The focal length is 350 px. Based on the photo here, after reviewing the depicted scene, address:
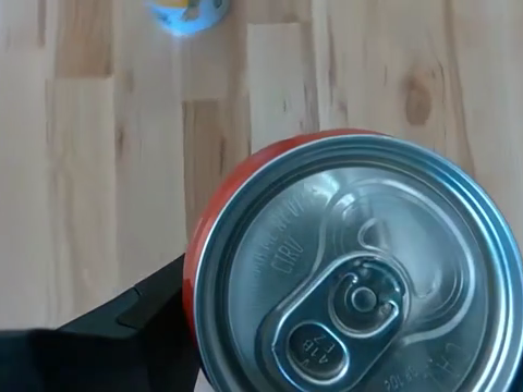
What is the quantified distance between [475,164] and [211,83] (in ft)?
0.593

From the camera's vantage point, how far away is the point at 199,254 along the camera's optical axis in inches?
2.96

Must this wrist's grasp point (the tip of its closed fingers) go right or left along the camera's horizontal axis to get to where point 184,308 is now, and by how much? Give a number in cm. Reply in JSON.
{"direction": "left", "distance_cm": 3.5}

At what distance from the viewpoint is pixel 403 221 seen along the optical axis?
7.4 centimetres

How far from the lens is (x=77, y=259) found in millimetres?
231

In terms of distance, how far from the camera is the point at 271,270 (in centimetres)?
7.6

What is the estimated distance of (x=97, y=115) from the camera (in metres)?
0.238

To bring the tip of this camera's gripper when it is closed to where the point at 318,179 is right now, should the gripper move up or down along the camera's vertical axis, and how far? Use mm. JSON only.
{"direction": "up", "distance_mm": 24}

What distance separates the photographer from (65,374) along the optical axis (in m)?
0.044

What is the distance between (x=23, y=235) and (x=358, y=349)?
0.773 ft

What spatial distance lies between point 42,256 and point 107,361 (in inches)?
8.48

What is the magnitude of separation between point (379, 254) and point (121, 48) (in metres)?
0.232

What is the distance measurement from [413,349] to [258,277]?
3.6cm

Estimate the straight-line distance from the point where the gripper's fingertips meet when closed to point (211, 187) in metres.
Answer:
0.134

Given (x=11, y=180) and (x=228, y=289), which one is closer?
(x=228, y=289)

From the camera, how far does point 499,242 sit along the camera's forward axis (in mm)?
68

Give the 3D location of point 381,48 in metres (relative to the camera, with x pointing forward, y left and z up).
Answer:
(0.230, -0.081, 0.099)

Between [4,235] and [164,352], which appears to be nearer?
[164,352]

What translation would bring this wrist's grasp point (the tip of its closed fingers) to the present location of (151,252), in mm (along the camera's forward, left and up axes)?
(120, 87, -15)

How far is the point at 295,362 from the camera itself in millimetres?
73

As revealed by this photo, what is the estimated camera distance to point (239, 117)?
0.232 metres

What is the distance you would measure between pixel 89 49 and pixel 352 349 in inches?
9.92

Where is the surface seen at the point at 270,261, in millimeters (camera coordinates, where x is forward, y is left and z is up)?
(76, -2, -14)

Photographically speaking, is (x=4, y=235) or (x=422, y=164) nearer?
(x=422, y=164)

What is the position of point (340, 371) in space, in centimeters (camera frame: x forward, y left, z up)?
(7.2, -1.7, -3.7)
